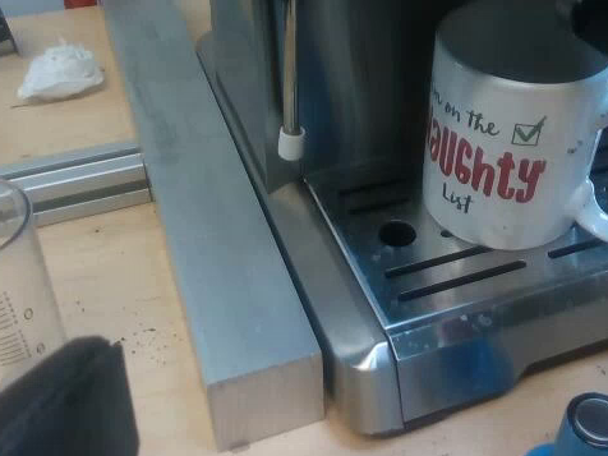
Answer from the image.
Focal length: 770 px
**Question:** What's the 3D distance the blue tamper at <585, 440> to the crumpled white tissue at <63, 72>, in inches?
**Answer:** Approx. 17.0in.

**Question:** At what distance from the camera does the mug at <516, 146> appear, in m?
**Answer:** Approx. 0.331m.

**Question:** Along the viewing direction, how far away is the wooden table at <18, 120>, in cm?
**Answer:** Approx. 53.4cm.

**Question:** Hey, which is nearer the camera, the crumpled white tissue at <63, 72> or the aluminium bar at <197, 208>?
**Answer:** The aluminium bar.

